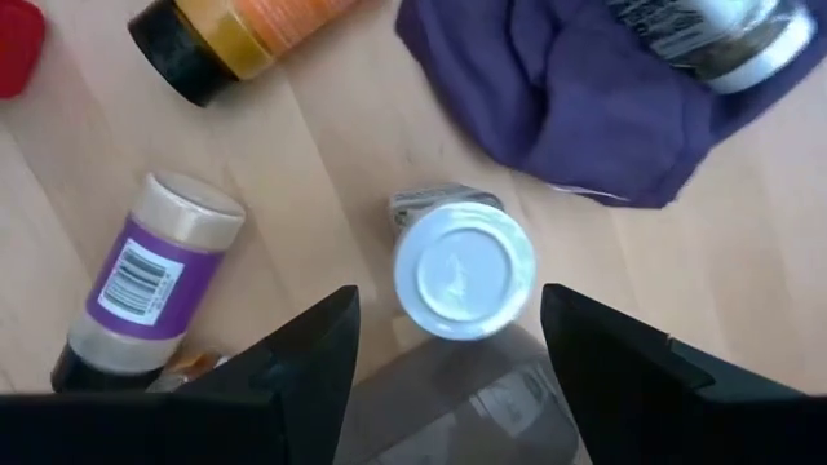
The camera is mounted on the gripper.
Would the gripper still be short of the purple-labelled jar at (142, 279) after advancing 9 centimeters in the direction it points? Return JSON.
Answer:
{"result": false}
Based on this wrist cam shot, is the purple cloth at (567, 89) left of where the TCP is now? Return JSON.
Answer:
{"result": false}
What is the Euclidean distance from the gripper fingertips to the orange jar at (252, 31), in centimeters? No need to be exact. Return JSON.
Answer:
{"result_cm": 15}
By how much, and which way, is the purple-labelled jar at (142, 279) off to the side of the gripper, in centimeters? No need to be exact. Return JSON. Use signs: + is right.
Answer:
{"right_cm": -13}
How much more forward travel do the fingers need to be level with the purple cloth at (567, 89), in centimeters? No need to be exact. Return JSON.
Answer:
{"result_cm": 12}
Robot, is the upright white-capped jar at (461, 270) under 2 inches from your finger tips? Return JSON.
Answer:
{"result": true}
